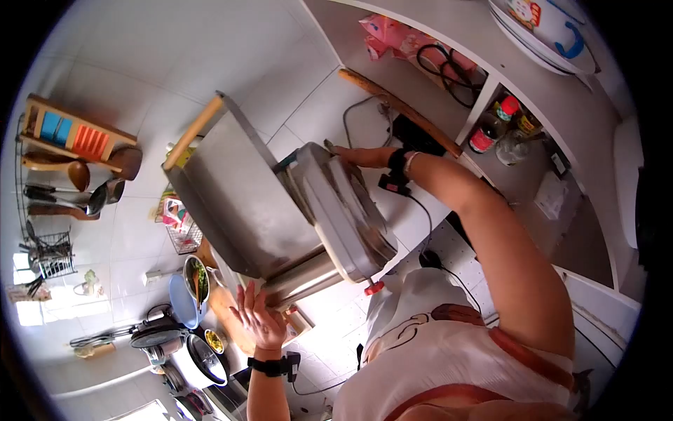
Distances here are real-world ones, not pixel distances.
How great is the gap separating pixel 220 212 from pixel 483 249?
0.438 metres

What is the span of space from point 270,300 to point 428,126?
584 millimetres

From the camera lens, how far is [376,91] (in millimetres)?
571

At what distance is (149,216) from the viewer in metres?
0.552

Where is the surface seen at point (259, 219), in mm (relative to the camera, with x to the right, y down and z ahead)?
(-114, 6, 367)

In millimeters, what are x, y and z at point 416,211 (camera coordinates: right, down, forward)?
(257, -14, 563)

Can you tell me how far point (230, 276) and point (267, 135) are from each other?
527 millimetres

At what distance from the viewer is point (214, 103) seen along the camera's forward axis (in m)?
0.261

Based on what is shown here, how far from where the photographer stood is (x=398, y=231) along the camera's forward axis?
56.6 centimetres

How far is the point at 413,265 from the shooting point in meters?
1.157

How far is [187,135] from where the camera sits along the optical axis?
0.934 feet

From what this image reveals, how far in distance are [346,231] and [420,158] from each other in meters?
0.194

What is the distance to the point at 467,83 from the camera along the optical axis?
1.430 feet

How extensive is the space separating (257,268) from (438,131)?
566 millimetres

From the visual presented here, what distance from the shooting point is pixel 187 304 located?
0.942m

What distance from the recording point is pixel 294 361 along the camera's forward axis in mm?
372

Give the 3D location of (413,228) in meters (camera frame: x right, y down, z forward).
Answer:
(0.246, 0.035, 0.560)
